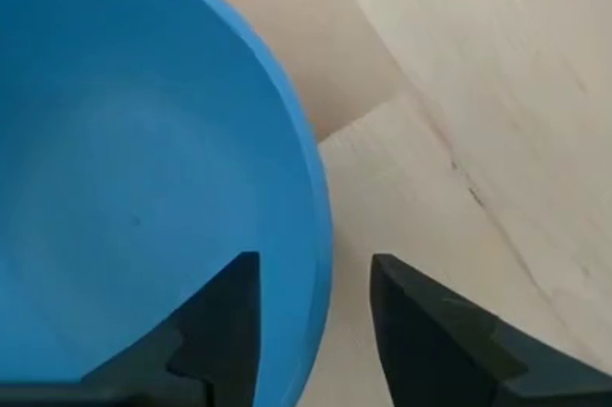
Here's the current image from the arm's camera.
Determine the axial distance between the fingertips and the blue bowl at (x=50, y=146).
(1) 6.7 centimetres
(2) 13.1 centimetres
1
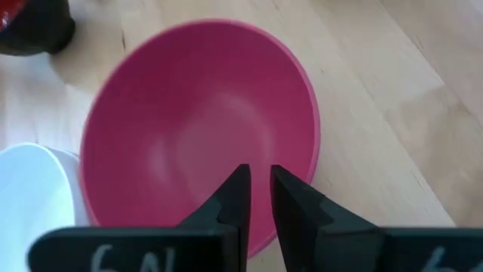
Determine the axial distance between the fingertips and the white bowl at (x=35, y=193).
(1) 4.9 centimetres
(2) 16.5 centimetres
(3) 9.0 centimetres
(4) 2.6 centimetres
3
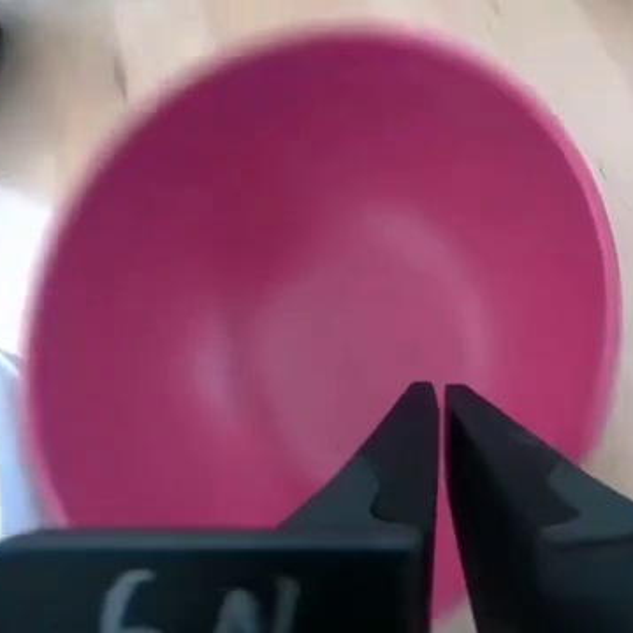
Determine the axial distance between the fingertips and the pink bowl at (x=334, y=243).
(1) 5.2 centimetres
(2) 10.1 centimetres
2
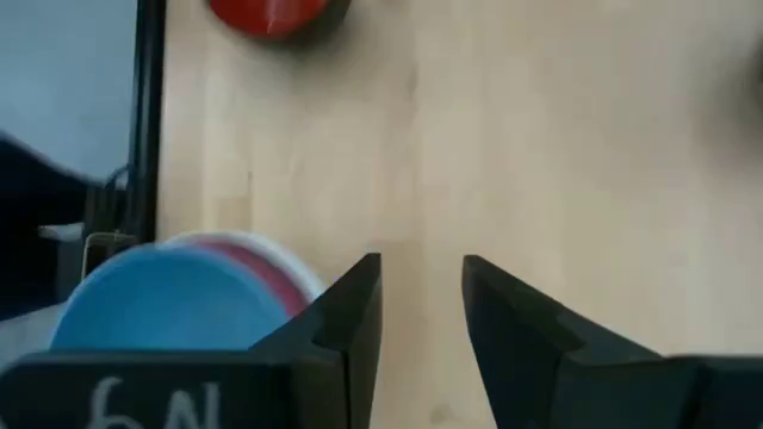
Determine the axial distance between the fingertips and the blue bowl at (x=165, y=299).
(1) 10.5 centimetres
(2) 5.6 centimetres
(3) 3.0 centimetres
1
